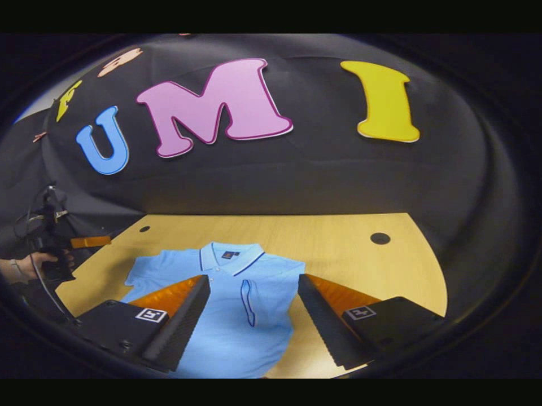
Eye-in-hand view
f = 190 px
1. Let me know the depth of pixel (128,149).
about 45 cm
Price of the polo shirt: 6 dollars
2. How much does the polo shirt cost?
6 dollars
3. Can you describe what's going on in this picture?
A light blue polo shirt lies on a pale wooden table, with two dark and orange gripper jaws reaching in from the bottom. Behind the table is a black backdrop with big colorful letters on it, including a blue U, a pink M and a yellow I. At the left, part of someone's hand is holding another dark device with an orange tip.
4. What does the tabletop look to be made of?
It looks like light-colored wood or a wood-effect laminate.
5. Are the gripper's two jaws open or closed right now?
The two jaws are open, with a gap between them.
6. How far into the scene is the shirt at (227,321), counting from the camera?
about 28 cm
